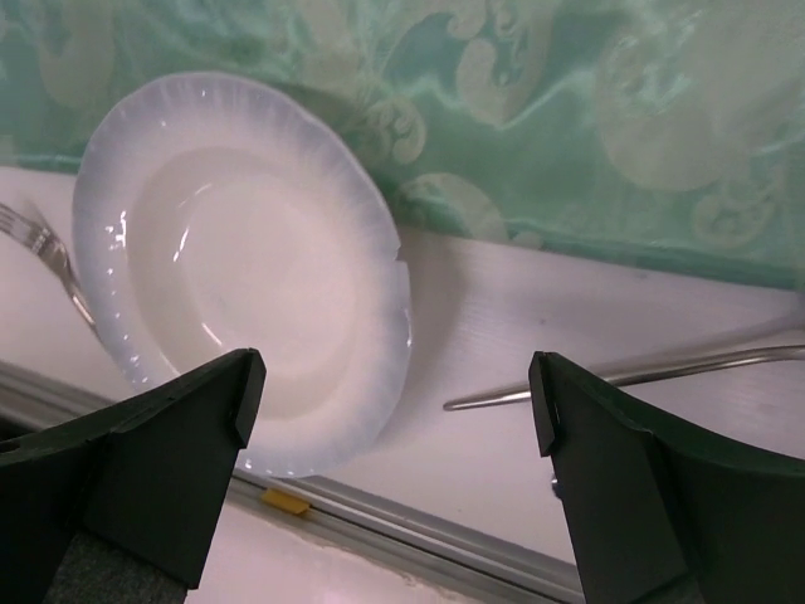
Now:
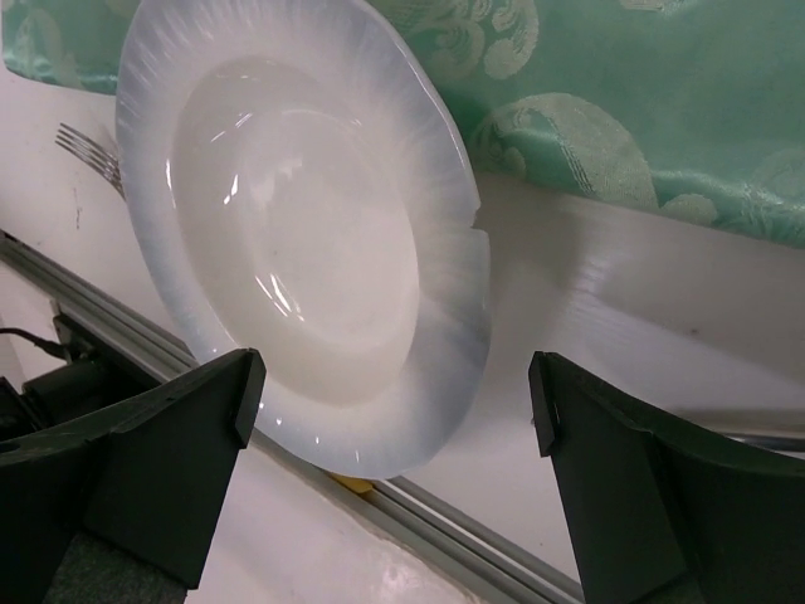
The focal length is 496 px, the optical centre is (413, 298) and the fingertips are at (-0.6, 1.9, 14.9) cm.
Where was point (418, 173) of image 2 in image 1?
[357, 224]
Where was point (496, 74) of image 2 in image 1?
[401, 161]
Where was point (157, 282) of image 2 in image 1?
[106, 333]
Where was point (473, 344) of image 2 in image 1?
[404, 347]
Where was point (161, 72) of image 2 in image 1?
[130, 154]
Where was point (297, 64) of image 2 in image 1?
[256, 153]
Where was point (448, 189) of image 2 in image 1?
[378, 235]
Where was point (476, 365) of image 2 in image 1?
[406, 364]
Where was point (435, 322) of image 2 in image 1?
[375, 333]
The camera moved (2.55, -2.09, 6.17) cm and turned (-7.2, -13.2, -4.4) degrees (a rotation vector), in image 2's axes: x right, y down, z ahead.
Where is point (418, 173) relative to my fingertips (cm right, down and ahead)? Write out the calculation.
Same point in image 1: (357, 224)
Lens distortion: small
Without the rotation = (357, 224) rotated by (7.2, 13.2, 4.4) degrees = (480, 159)
Disparity in x = 480 - 418 = 62 px
Pixels from centre = 480 - 413 = 67 px
Depth = (focal length * move right - pixels from centre * move ahead) / disparity = (496 * 2.55 - 67 * 6.17) / 62 = (1264.8 - 413.39) / 62 = 851.41 / 62 = 13.7 cm
Right of the camera = (x - centre x) * depth / focal length = (418 - 413) * 13.7 / 496 = 0.1 cm
Down from the camera = (y - centre y) * depth / focal length = (173 - 298) * 13.7 / 496 = -3.5 cm
Offset = (right, down, depth) - fingertips = (0.1, -3.5, 13.7) - (-0.6, 1.9, 14.9) = (0.7, -5.4, -1.2) cm
Between the fingers? no
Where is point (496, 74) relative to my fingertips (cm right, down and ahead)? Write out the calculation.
Same point in image 1: (401, 161)
Lens distortion: small
Without the rotation = (401, 161) rotated by (7.2, 13.2, 4.4) degrees = (533, 91)
Disparity in x = 533 - 496 = 37 px
Pixels from centre = 533 - 413 = 120 px
Depth = (focal length * move right - pixels from centre * move ahead) / disparity = (496 * 2.55 - 120 * 6.17) / 37 = (1264.8 - 740.4) / 37 = 524.4 / 37 = 14.2 cm
Right of the camera = (x - centre x) * depth / focal length = (496 - 413) * 14.2 / 496 = 2.4 cm
Down from the camera = (y - centre y) * depth / focal length = (74 - 298) * 14.2 / 496 = -6.4 cm
Offset = (right, down, depth) - fingertips = (2.4, -6.4, 14.2) - (-0.6, 1.9, 14.9) = (3.0, -8.3, -0.7) cm
Between the fingers? no
